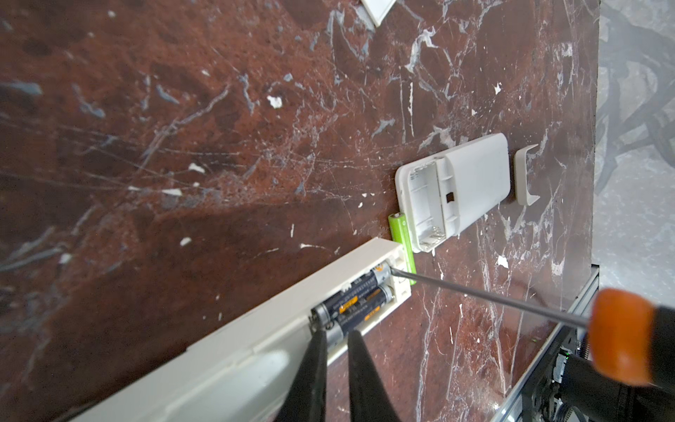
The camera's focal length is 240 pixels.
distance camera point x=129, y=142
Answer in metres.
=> 0.078 m.
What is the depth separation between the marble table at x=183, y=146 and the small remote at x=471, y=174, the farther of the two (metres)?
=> About 0.079 m.
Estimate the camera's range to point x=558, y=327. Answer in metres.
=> Roughly 0.360 m.
